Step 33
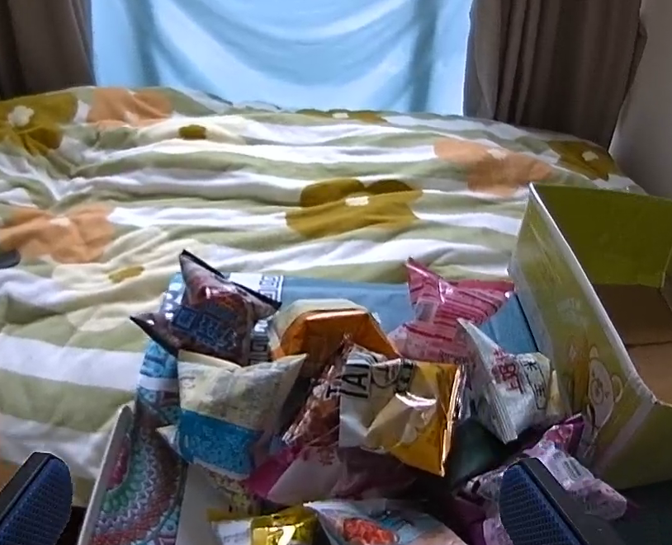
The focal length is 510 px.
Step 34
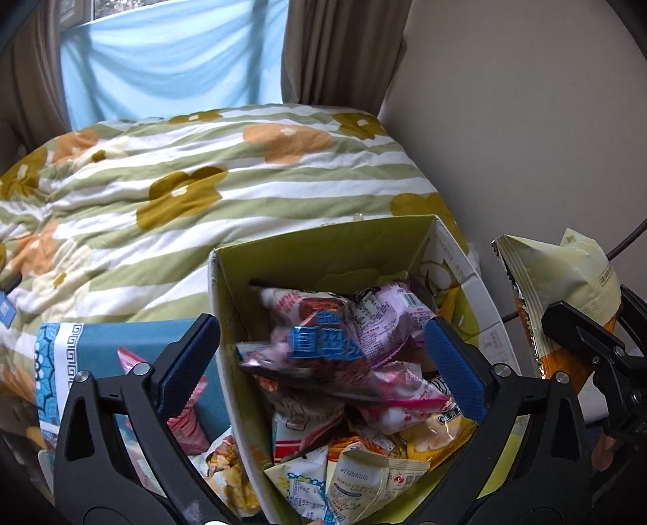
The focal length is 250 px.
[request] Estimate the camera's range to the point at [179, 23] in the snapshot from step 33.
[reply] About 142.5 cm
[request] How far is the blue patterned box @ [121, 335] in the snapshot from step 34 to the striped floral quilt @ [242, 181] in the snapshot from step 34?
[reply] About 52.5 cm
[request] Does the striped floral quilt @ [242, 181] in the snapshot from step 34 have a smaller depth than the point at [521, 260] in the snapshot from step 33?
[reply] No
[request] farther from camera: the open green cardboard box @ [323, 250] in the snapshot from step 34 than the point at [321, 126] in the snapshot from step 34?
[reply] No
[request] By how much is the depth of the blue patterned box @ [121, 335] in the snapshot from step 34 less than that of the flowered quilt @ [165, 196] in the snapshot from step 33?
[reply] 80.9 cm
